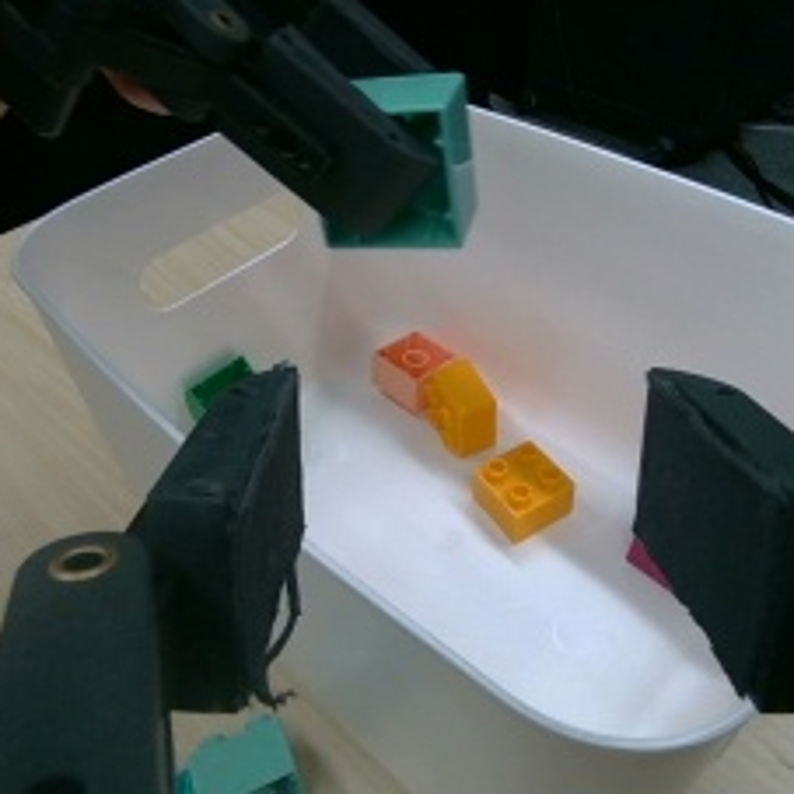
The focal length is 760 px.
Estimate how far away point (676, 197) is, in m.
0.263
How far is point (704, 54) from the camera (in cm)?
157.9
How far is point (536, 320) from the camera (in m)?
0.342
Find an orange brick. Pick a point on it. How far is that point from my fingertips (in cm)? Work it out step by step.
Where the fingertips would meet: pixel (468, 417), depth ≈ 11.2 cm
Orange brick: pixel (519, 487), depth ≈ 32.0 cm
Ahead = object depth − fingertip depth = 32.0 − 11.2 = 20.8 cm
Right of the fingertips ≈ 3.8 cm
Down from the fingertips ≈ 4.2 cm
Total distance = √(ahead² + right² + down²) = √(20.8² + 3.8² + 4.2²) = 21.6 cm
